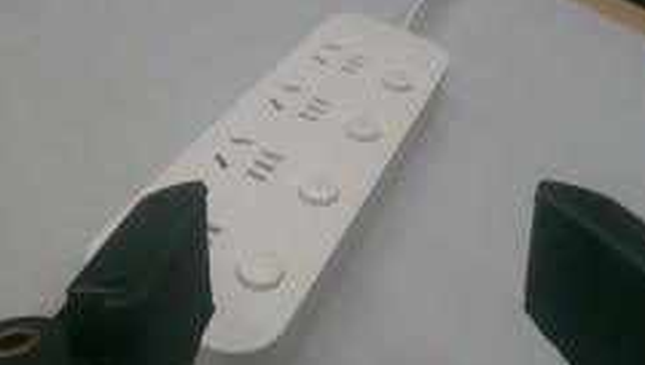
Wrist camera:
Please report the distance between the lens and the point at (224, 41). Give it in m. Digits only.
0.327
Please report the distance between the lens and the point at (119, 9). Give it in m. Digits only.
0.333
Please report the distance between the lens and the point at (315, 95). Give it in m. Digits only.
0.251
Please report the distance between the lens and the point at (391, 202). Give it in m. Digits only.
0.256
